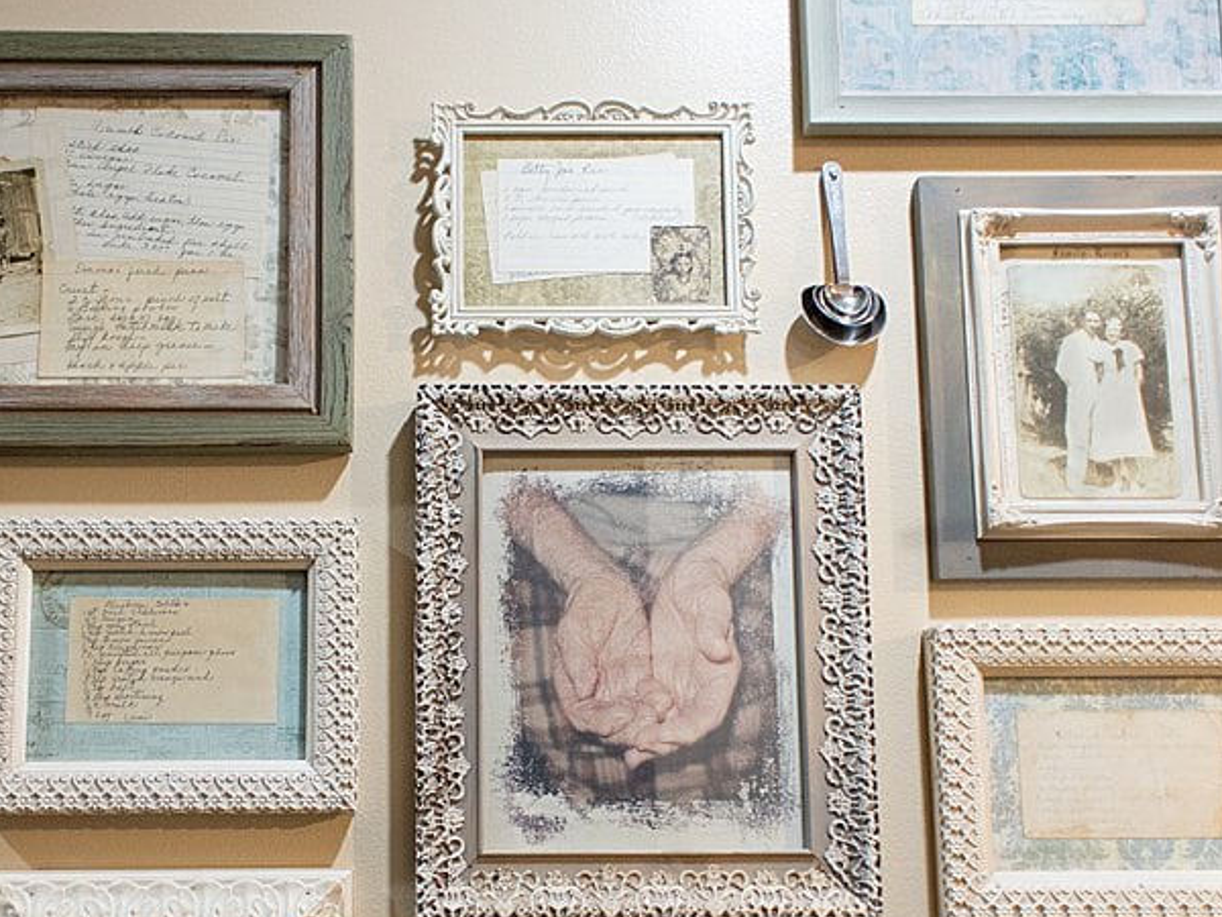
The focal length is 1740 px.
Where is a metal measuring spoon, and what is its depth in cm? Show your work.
Position in the image: (840, 294)
Edge pixels: (825, 162), (850, 343)
Size in pixels = sqrt((850 - 825)^2 + (343 - 162)^2) = 183 px
Real size ≈ 11.4 cm
Depth = focal length * real size / size in pixels = 1740 * 11.4 / 183 = 108.4 cm
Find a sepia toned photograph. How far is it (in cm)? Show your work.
Position in the image: (1100, 373)
Edge pixels: (1084, 247), (1117, 496)
Size in pixels = sqrt((1117 - 1084)^2 + (496 - 247)^2) = 251 px
Real size ≈ 15.7 cm
Depth = focal length * real size / size in pixels = 1740 * 15.7 / 251 = 108.8 cm
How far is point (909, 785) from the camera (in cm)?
106.4
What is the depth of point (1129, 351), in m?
1.09
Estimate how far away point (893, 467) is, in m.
1.09
